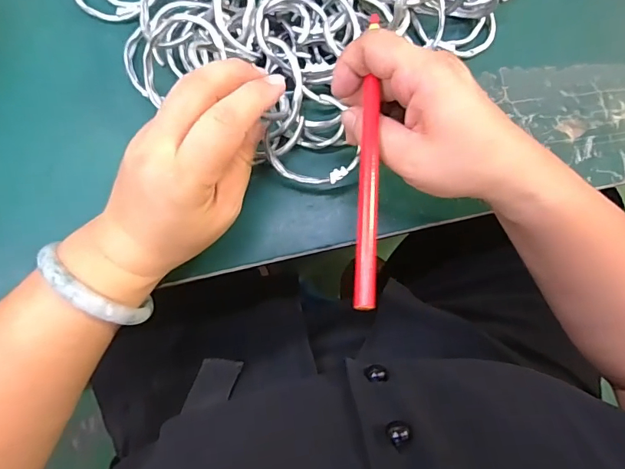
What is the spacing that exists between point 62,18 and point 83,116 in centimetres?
7.7

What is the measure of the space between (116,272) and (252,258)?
0.089 m

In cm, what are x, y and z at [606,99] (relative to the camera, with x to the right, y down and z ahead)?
(22.4, -10.3, 30.3)

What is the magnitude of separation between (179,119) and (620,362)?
0.989 ft

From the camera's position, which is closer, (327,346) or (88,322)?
(88,322)

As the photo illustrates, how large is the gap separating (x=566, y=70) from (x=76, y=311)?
0.365 metres

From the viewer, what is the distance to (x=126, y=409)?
17.01 inches

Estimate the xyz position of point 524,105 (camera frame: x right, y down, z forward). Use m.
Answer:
(0.161, -0.098, 0.307)

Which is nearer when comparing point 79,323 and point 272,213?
point 79,323

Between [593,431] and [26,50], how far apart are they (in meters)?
0.426

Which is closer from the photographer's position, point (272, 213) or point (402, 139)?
point (402, 139)

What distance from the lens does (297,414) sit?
0.228 m

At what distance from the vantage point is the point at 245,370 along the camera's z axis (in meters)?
0.329

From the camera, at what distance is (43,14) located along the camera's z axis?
0.332m

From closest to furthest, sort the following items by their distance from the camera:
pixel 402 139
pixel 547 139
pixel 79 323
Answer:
1. pixel 402 139
2. pixel 79 323
3. pixel 547 139

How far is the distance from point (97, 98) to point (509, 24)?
31.7 cm

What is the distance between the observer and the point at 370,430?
18.9 centimetres

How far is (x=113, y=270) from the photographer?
0.241 meters

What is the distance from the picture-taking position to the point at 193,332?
432 mm

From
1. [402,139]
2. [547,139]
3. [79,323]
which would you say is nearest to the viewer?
[402,139]

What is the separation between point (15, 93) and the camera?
32.2 centimetres

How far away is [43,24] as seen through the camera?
1.086 ft

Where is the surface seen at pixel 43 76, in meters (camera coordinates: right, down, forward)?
(-0.193, -0.116, 0.325)
